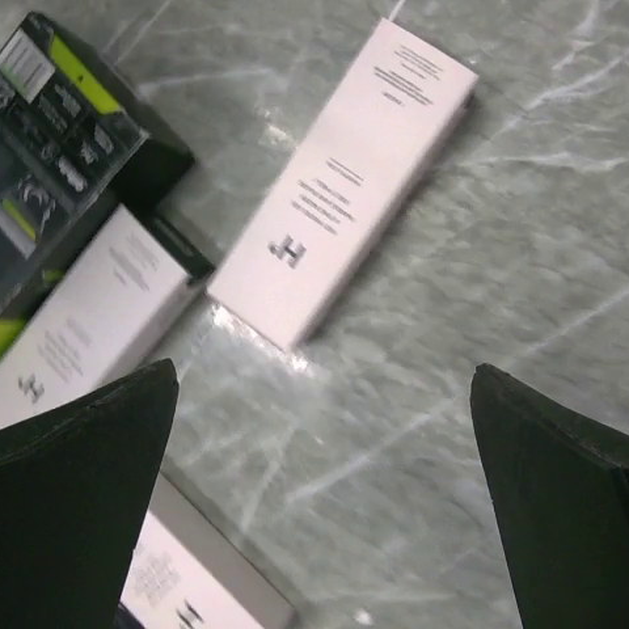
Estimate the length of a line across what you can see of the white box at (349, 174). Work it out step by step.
Real size ≈ 16.3 cm
Edge pixels: (250, 324), (434, 47)
Size in the image = sqrt((434 - 250)^2 + (324 - 47)^2) = 333 px
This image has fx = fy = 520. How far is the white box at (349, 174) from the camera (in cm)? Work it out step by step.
Distance = focal length * real size / size in the image = 520 * 16.3 / 333 = 25.5 cm
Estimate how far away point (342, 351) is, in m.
0.29
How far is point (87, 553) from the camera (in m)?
0.10
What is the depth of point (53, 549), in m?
0.09
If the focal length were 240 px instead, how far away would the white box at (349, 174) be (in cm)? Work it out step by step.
Distance = focal length * real size / size in the image = 240 * 16.3 / 333 = 11.7 cm
